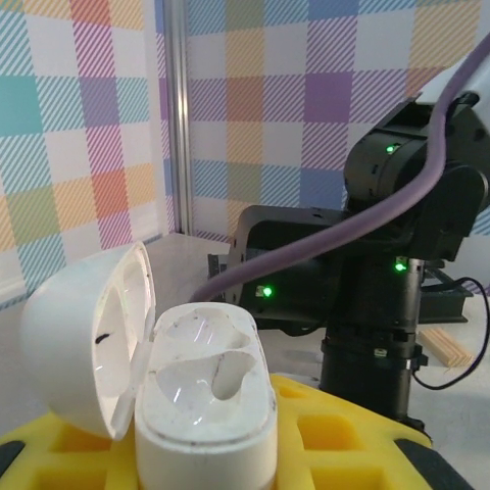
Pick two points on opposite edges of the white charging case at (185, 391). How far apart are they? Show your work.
Physical size ~ 4.2 cm
Opposite edges: (50, 278), (274, 466)
Apparent size = sqrt((274 - 50)**2 + (466 - 278)**2) = 292 px
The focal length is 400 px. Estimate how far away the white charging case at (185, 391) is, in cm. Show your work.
Depth = focal length * physical size / apparent size = 400 * 4.2 / 292 = 5.8 cm
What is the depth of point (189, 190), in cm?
97.0
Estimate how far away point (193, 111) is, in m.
0.913
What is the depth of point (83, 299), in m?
0.056
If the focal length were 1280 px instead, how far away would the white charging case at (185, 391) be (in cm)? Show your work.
Depth = focal length * physical size / apparent size = 1280 * 4.2 / 292 = 18.4 cm
